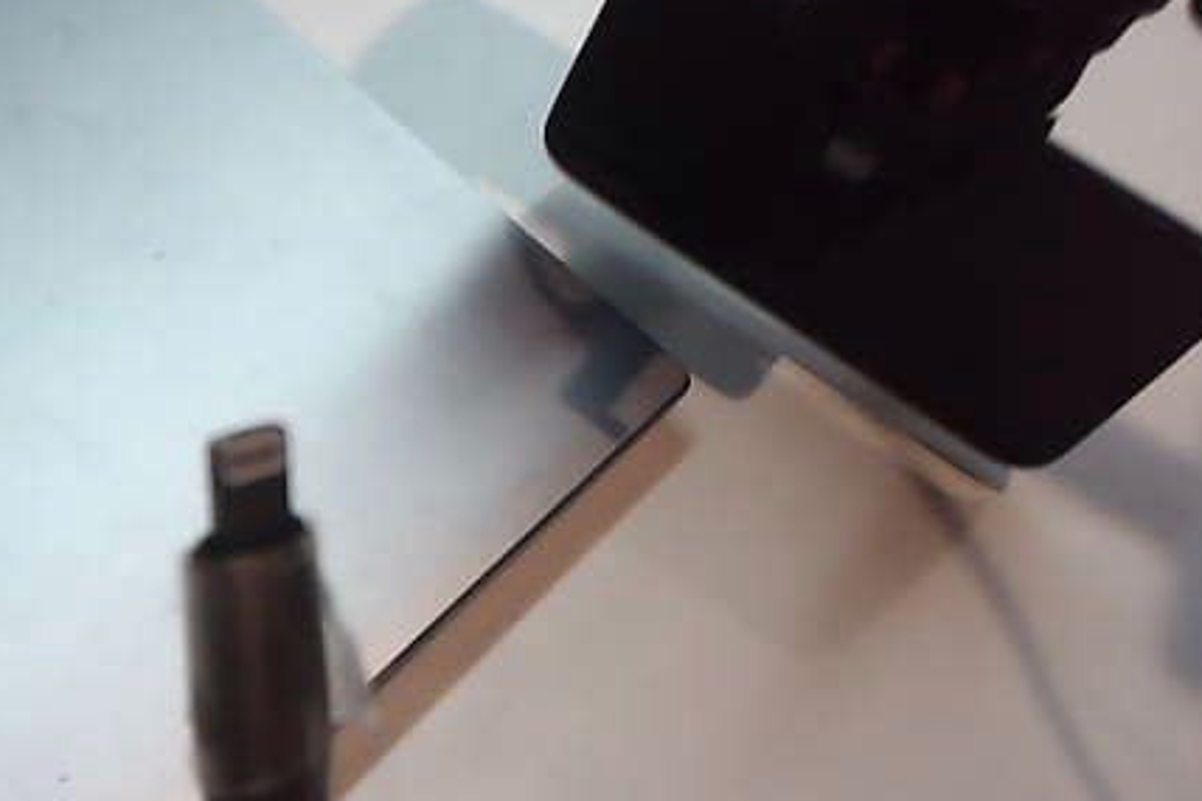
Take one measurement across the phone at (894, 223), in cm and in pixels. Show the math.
Actual size ≈ 15.8 cm
Endpoints: (590, 37), (1153, 381)
Apparent size = √((1153 − 590)² + (381 − 37)²) = 660 px
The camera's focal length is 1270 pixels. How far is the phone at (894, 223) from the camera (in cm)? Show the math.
Distance from the camera = focal length × actual size ÷ apparent size = 1270 × 15.8 ÷ 660 = 30.4 cm
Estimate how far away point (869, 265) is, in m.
0.319
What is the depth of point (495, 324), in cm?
32.0
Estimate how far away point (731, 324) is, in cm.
35.9
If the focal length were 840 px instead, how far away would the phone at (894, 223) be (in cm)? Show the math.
Distance from the camera = focal length × actual size ÷ apparent size = 840 × 15.8 ÷ 660 = 20.1 cm
